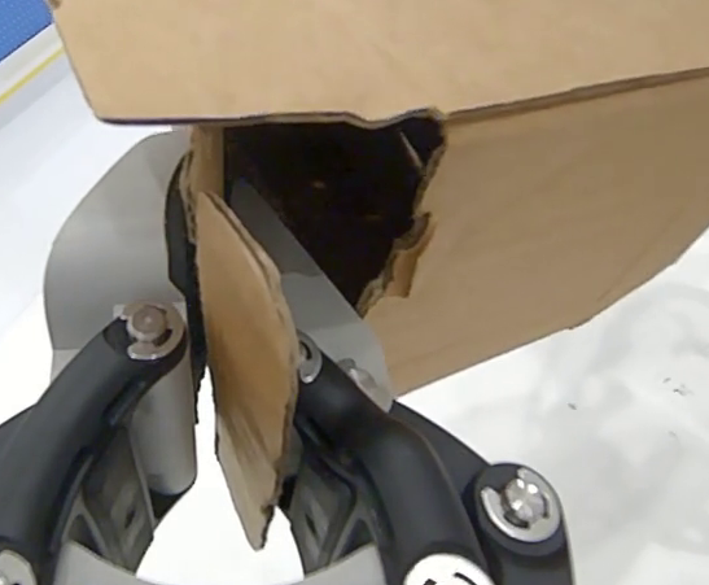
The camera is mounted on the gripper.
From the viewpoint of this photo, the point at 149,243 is 4.0 in away.
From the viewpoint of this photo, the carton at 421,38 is 3.5 in away.
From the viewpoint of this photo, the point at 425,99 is 3.2 in away.
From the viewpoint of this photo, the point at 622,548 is 13.3 in away.
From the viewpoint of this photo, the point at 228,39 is 3.2 in away.
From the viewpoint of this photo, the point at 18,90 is 109.0 in away.
